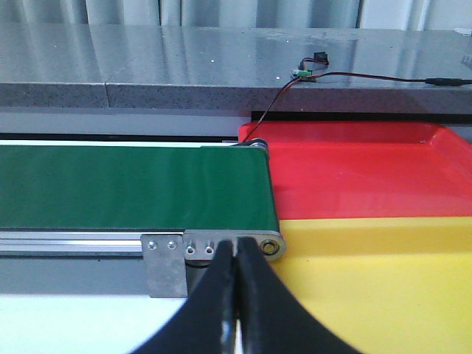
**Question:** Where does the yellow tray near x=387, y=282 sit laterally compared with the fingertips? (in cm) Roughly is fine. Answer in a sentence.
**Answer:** The arm's lateral step to align the jaws with the yellow tray near x=387, y=282 is 13 centimetres to the right.

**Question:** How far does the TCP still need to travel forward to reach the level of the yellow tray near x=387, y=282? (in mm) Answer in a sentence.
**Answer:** Moving straight along its axis, the tool tip reaches the level of the yellow tray near x=387, y=282 after 177 millimetres.

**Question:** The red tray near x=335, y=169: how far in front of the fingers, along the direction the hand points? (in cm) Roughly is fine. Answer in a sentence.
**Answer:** Along the tool axis, the red tray near x=335, y=169 sits beyond the tool tip by 39 centimetres.

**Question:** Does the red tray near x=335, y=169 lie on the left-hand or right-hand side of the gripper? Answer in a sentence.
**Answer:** In the photo, the red tray near x=335, y=169 is found to the right of the gripper.

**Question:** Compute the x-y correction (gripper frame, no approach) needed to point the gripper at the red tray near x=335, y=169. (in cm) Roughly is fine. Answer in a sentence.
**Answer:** To center the red tray near x=335, y=169 on the tool axis, the gripper moves 14 centimetres to the right and 11 centimetres down.

